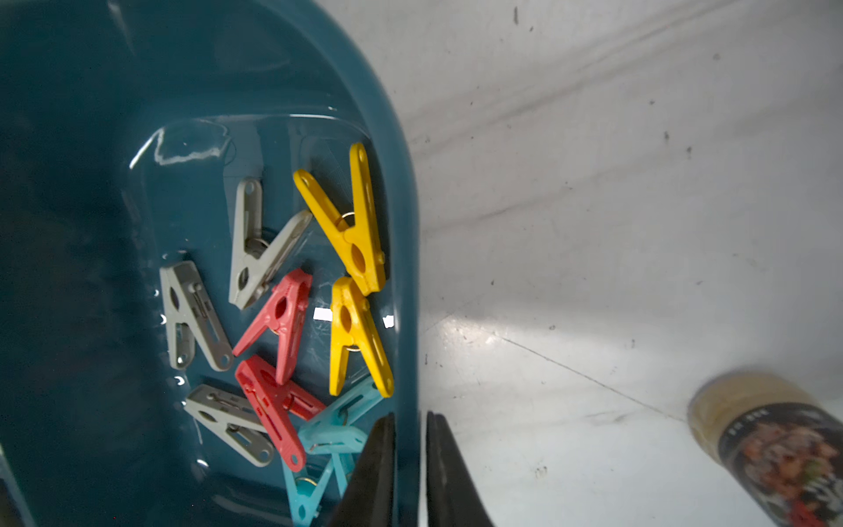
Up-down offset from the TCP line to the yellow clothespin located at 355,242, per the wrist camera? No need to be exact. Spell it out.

Up: four centimetres

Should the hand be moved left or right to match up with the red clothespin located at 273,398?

Left

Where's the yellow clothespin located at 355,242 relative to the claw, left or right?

Left

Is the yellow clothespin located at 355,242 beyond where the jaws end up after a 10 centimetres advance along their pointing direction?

No

